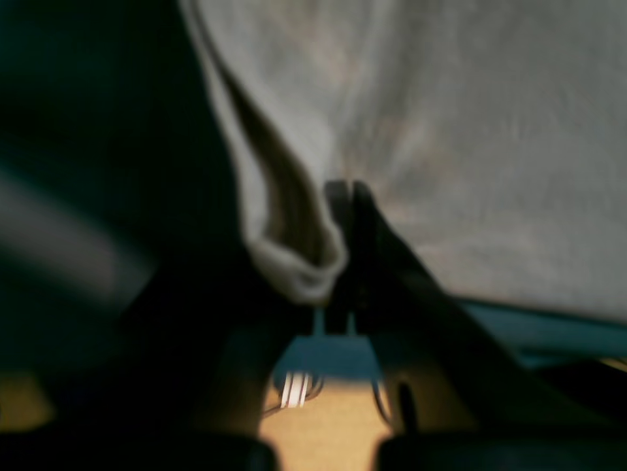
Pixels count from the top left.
Estimate depth: the spot at pixel <470, 123>. Tell me briefly.
13.6 centimeters, roughly.
Tell me how far into the scene the spot at pixel <381, 93> sits, measured from the camera. Answer in a sentence.
That's 12.5 centimeters.
distance the spot at pixel <462, 219> and the spot at pixel <551, 222>
Tell me briefly.
Roughly 4.4 centimeters in a straight line.
